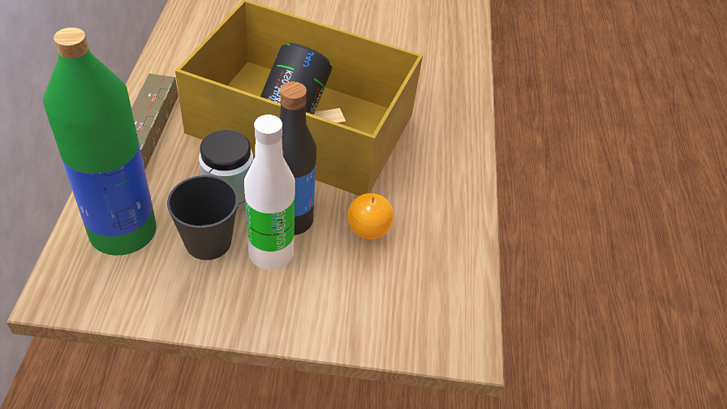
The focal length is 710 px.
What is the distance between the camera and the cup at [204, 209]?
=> about 94.5 cm
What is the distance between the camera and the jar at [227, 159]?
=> about 91.6 cm
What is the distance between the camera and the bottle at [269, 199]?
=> about 82.1 cm
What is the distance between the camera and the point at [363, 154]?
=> about 96.1 cm
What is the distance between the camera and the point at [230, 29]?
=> about 109.3 cm
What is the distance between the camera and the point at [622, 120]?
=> about 223.2 cm
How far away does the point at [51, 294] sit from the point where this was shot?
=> about 87.5 cm
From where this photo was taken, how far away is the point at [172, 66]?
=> about 117.7 cm
